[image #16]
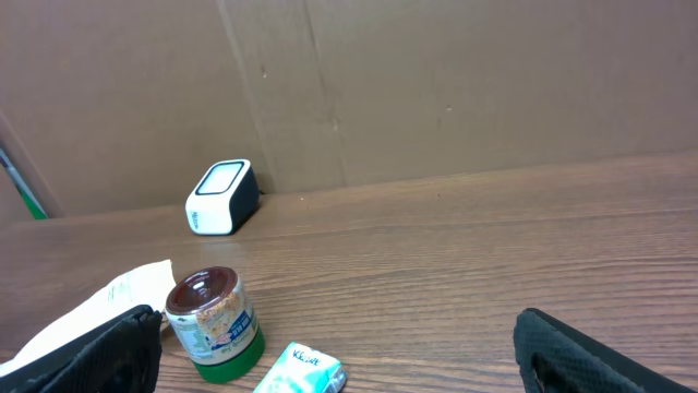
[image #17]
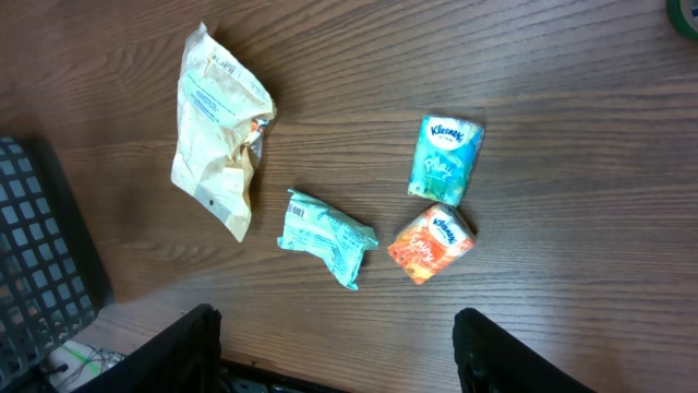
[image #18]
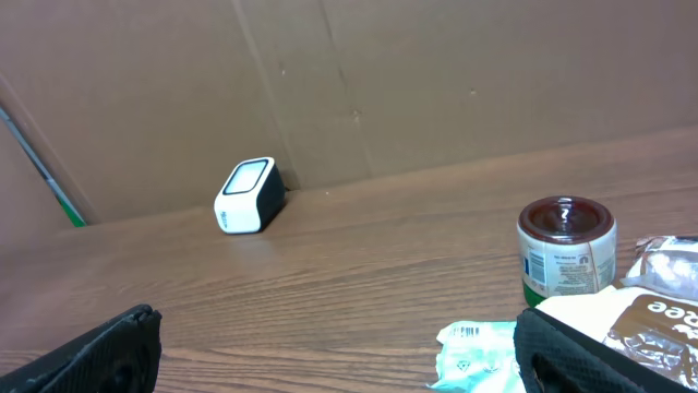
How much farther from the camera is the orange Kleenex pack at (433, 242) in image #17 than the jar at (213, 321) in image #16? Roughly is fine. 47 mm.
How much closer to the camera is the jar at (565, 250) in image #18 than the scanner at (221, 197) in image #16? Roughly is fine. 321 mm.
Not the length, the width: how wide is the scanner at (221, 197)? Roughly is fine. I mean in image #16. Approximately 117 mm.
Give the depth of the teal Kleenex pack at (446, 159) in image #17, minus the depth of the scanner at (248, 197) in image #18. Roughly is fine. -265 mm.
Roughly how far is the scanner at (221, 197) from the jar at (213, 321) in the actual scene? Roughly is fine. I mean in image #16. Approximately 311 mm.
